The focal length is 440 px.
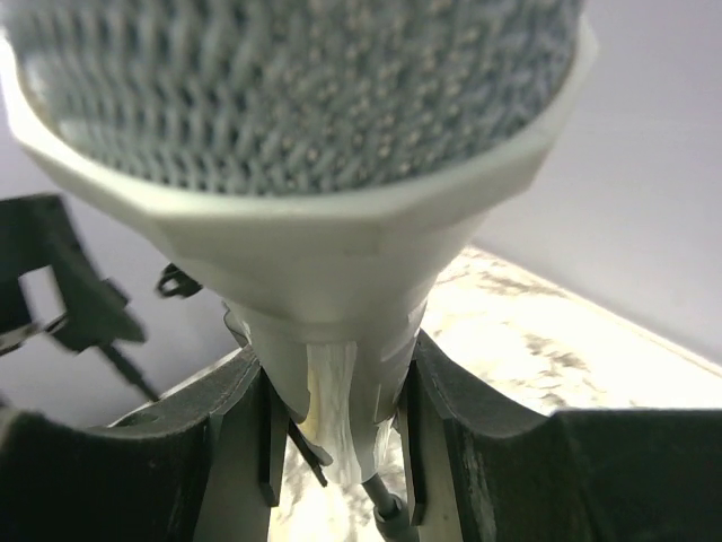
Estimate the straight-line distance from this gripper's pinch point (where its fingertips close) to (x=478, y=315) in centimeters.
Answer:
49.2

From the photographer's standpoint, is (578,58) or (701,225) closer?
(578,58)

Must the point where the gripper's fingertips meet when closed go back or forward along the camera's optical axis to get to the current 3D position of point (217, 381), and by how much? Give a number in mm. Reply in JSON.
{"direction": "back", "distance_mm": 57}

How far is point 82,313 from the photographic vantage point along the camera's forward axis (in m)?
0.302

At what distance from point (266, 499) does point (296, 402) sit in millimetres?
22

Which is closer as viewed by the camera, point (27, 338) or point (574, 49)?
point (574, 49)

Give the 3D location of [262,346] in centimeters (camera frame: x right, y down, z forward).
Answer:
(-1.8, 1.3, 7.9)

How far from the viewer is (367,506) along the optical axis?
441 millimetres

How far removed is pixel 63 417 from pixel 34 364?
11.2 cm

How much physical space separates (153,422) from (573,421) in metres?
0.060

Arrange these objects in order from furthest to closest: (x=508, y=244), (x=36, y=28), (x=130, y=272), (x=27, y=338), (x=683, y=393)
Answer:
1. (x=130, y=272)
2. (x=508, y=244)
3. (x=683, y=393)
4. (x=27, y=338)
5. (x=36, y=28)

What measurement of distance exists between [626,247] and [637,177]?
0.286 ft

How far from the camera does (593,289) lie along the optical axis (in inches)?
21.32

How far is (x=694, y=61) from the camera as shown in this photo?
305mm

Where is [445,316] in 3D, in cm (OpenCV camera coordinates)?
(11.6, 6.2, 63.7)

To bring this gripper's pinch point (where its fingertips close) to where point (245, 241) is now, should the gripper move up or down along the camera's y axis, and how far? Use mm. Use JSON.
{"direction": "up", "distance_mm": 23}

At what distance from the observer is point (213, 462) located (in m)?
0.063

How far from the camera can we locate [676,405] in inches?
15.92

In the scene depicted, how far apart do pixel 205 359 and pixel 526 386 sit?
0.576 m

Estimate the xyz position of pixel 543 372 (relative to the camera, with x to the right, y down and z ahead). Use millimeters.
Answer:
(200, 110, 492)

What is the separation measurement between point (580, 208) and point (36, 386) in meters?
0.859

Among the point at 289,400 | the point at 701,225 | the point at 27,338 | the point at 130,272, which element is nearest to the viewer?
the point at 289,400

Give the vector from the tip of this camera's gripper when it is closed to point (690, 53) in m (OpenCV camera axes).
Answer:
(0.233, -0.172, 0.155)

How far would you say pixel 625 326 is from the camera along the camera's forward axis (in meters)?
0.499

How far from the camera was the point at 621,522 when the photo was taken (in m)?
0.028

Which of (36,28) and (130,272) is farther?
(130,272)

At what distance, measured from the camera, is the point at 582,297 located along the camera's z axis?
562 millimetres
